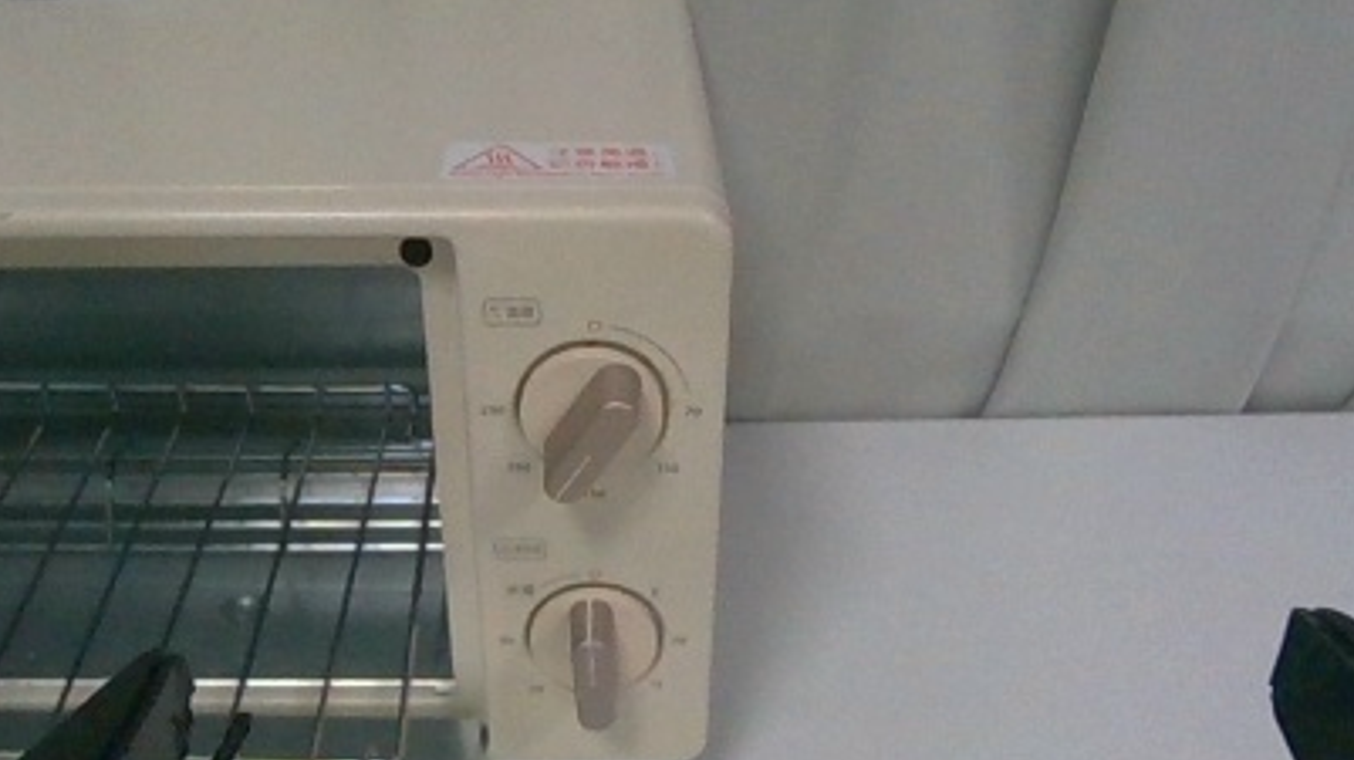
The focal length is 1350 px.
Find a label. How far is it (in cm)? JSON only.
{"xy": [484, 157], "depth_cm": 32.5}
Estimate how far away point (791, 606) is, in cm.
49.3
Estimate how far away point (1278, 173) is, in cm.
49.8
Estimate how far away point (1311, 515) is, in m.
0.537
